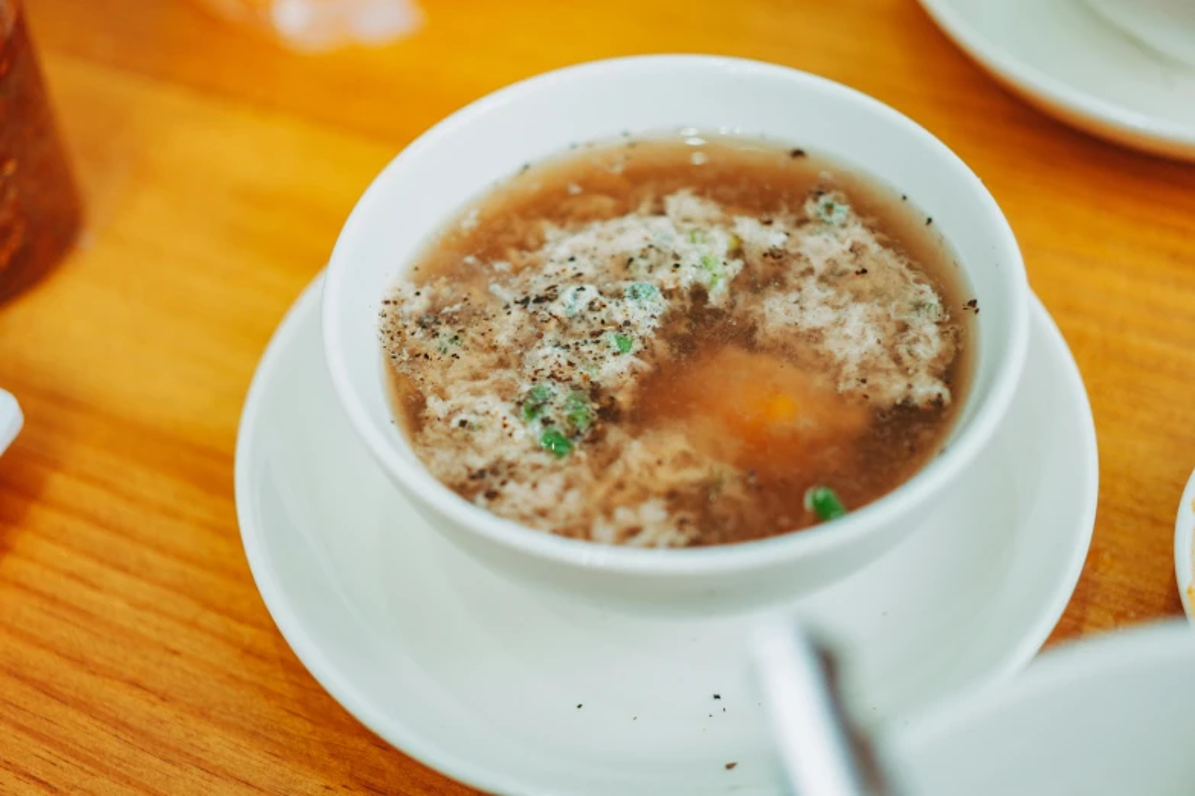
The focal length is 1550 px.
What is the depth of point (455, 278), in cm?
28.8
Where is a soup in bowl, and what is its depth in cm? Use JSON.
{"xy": [678, 331], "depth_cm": 27.7}
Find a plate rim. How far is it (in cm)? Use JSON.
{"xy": [496, 778], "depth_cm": 22.9}
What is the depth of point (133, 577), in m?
0.280
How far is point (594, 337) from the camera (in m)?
0.275
